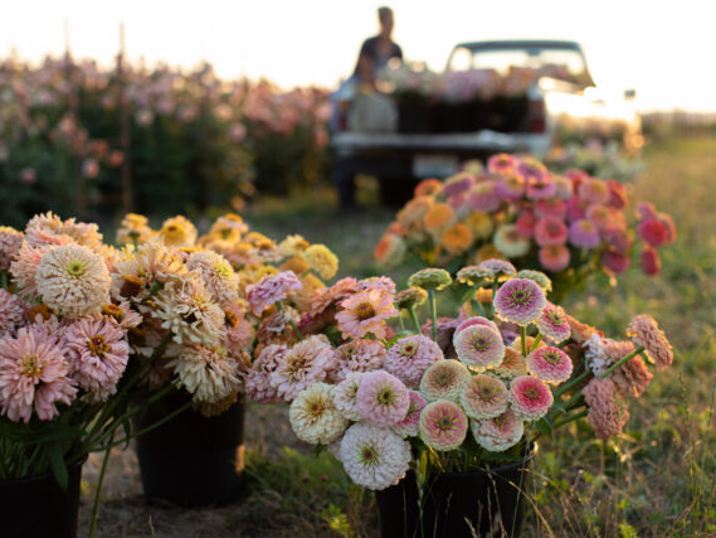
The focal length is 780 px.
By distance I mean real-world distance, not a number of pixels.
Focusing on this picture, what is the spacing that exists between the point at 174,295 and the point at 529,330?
95 cm

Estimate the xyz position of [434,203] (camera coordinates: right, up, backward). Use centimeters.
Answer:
(30, 26, -306)

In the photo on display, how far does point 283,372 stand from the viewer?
1626 millimetres

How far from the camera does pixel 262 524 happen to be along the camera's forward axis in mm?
2077

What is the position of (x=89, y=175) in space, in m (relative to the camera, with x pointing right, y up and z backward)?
(-2.30, 0.80, -6.61)

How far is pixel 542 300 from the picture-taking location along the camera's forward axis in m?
1.57

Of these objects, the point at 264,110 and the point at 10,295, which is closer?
the point at 10,295

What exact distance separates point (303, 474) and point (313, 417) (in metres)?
0.76

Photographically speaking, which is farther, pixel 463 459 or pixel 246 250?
pixel 246 250

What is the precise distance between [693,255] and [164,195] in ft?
15.6

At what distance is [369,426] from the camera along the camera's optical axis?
58.5 inches

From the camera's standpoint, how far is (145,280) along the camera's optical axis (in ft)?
5.26

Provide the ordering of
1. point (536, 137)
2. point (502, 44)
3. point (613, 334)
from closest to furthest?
point (613, 334) < point (536, 137) < point (502, 44)

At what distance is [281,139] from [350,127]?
272cm

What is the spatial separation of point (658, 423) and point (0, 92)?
643 cm

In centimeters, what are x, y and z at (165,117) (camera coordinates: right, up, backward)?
(-192, 151, -770)

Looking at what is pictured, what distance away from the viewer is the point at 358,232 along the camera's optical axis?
6771mm

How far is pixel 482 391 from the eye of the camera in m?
1.51

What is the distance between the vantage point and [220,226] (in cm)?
234

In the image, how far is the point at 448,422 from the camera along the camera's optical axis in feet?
4.82

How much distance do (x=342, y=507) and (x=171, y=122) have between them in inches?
246

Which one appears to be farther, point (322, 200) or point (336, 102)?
point (322, 200)

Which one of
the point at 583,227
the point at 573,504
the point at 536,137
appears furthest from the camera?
the point at 536,137
